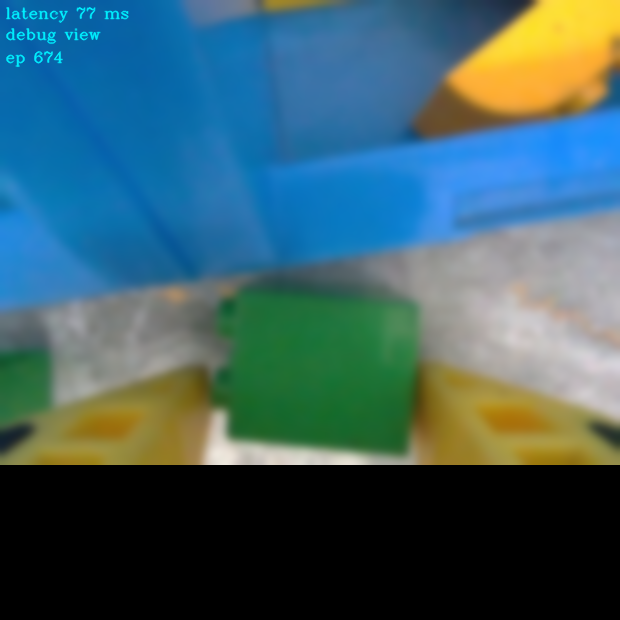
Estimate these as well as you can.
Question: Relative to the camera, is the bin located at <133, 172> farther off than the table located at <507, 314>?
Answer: No

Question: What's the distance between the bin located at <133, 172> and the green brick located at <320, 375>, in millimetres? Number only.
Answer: 57

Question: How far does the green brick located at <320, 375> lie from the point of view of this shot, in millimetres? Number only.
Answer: 80

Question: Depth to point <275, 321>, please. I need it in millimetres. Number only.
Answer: 81

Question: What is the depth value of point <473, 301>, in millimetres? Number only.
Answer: 113

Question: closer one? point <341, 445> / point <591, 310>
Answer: point <341, 445>

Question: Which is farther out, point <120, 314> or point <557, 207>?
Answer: point <120, 314>

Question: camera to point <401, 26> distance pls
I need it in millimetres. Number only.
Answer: 111

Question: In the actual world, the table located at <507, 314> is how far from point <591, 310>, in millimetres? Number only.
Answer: 24

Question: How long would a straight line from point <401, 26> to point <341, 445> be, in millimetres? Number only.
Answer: 108

